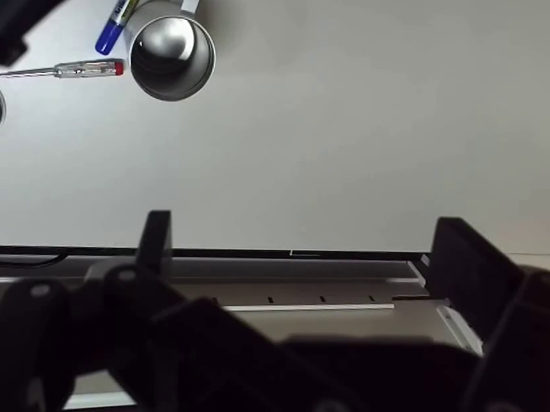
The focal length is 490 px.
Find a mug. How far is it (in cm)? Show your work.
Pixel: (171, 42)
Edges: (128, 53), (208, 34)
Size in pixels = sqrt((208 - 128)^2 + (53 - 34)^2) = 82 px
Actual size: about 9.0 cm
Depth = focal length * actual size / size in pixels = 490 * 9.0 / 82 = 53.8 cm
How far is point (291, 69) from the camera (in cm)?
60.8
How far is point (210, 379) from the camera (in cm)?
8.3
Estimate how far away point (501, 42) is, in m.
0.657
